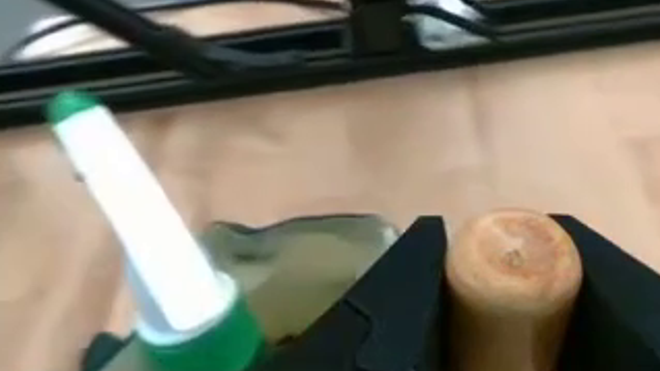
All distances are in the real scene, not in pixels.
The distance from the spot at (567, 280) to the spot at (425, 1) is 47.5 cm.
Along the camera's viewing axis, the spot at (567, 280) is 8.1 cm out.
The distance between the lens and the spot at (526, 173) is 43.3 cm.
Relative to the camera, the spot at (433, 98) sits at a depth of 50.8 cm.
From the lens, the spot at (379, 243) is about 23.5 cm away.
Judging by eye, the spot at (371, 195) is 44.7 cm from the camera.
Of the spot at (425, 1) and the spot at (510, 144), the camera is farther from the spot at (425, 1).
